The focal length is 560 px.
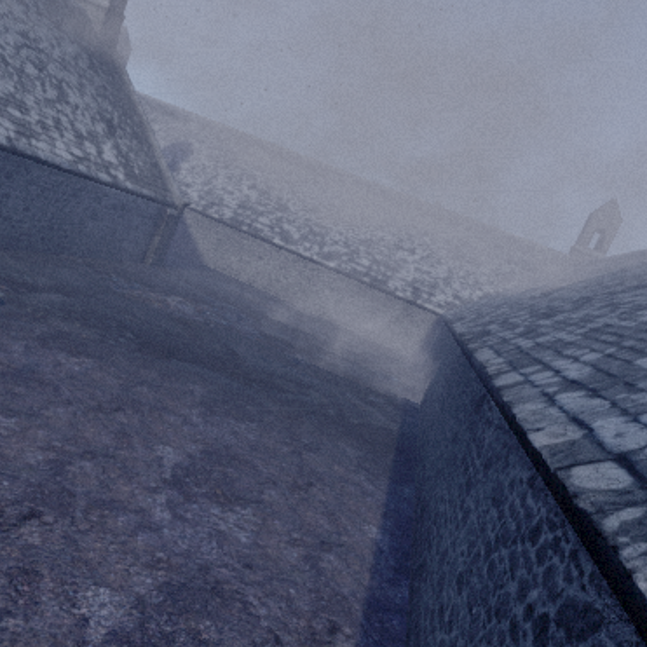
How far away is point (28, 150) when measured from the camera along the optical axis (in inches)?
588

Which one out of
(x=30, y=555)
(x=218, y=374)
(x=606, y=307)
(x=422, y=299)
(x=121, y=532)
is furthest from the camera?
(x=422, y=299)

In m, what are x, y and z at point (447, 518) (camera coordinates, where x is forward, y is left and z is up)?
(7.08, -1.48, -2.39)

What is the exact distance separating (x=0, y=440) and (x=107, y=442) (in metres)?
1.44

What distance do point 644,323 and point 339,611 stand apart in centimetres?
538

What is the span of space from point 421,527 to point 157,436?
419cm

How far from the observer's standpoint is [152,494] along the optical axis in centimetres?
677

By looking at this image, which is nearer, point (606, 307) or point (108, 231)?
point (606, 307)

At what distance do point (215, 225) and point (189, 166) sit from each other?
5557 millimetres

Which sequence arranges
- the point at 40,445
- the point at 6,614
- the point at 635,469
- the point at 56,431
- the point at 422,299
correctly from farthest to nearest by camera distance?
the point at 422,299, the point at 56,431, the point at 40,445, the point at 6,614, the point at 635,469

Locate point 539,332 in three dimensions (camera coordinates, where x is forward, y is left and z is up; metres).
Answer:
(10.46, -3.80, -0.14)

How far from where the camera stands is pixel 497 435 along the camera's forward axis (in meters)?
6.51

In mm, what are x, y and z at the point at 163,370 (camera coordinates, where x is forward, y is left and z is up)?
(11398, 3405, -975)

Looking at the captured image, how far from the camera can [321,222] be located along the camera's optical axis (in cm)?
3479

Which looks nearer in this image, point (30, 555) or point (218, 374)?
point (30, 555)

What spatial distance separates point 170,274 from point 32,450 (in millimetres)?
18378

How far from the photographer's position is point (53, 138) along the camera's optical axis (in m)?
16.5

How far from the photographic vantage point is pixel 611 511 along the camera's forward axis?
9.49ft

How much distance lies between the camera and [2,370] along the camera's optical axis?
8123 mm

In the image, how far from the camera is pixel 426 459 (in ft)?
37.6

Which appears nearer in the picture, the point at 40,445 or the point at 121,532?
the point at 121,532

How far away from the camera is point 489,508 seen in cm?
550

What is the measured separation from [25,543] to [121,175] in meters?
17.7
